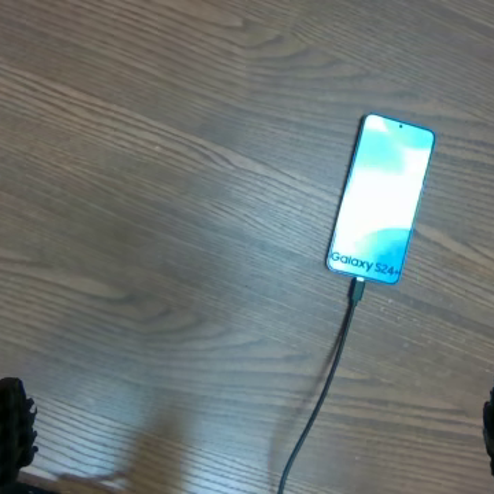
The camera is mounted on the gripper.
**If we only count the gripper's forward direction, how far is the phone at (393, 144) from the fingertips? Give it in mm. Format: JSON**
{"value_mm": 362}

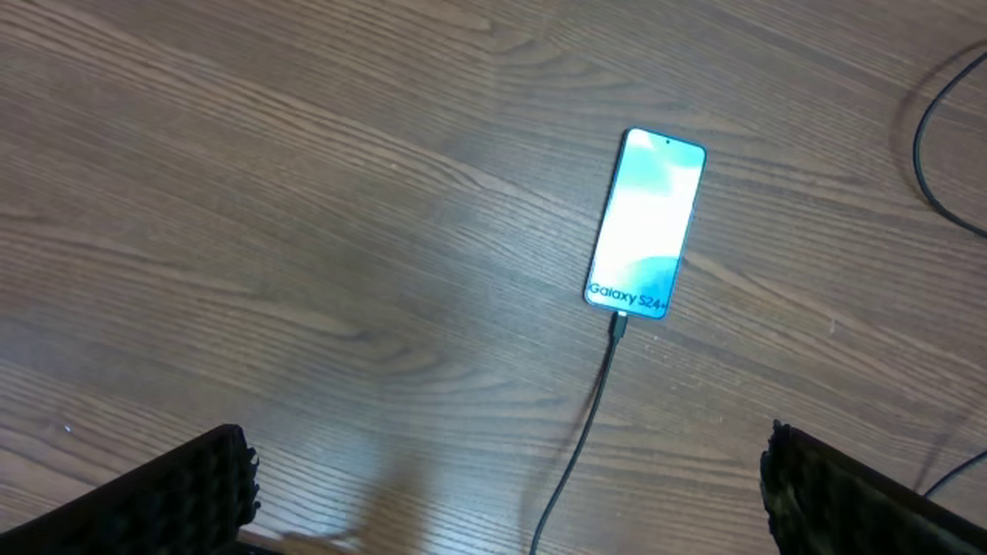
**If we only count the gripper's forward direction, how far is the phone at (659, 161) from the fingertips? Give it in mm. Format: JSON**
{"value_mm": 362}

